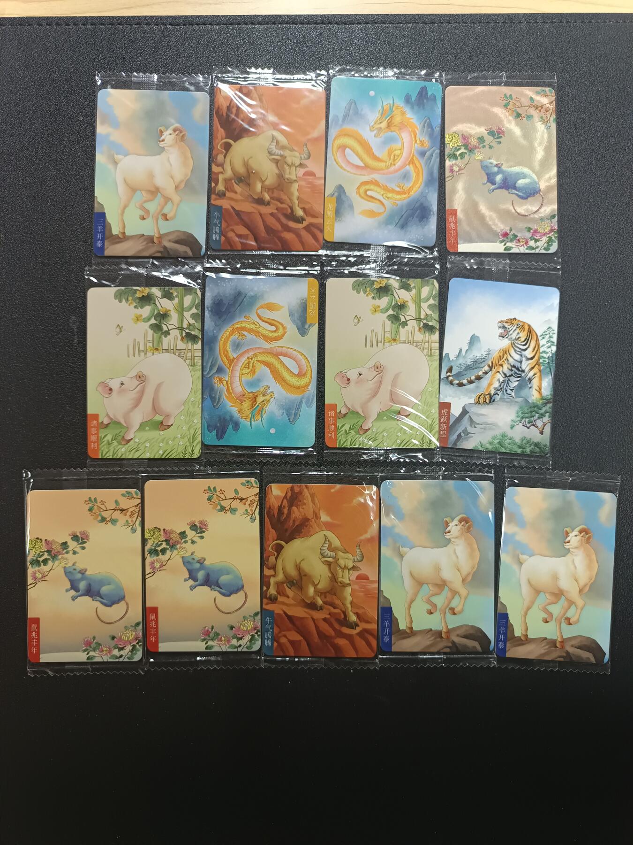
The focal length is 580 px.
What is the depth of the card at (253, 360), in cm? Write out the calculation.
Edges: (261, 276), (257, 446)
Actual size ≈ 8.8 cm
Size in pixels = √((261 - 257)² + (446 - 276)²) = 170 px
Depth = focal length · actual size / size in pixels = 580 · 8.8 / 170 = 30.0 cm
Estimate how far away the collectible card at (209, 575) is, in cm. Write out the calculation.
Edges: (200, 477), (204, 652)
Actual size ≈ 9.0 cm
Size in pixels = √((204 - 200)² + (652 - 477)²) = 175 px
Depth = focal length · actual size / size in pixels = 580 · 9.0 / 175 = 29.8 cm
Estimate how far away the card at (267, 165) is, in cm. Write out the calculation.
Edges: (273, 81), (269, 250)
Actual size ≈ 8.9 cm
Size in pixels = √((273 - 269)² + (250 - 81)²) = 169 px
Depth = focal length · actual size / size in pixels = 580 · 8.9 / 169 = 30.5 cm
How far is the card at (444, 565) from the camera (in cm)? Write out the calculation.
Edges: (437, 480), (437, 653)
Actual size ≈ 9.0 cm
Size in pixels = 653 - 480 = 173 px
Depth = focal length · actual size / size in pixels = 580 · 9.0 / 173 = 30.2 cm
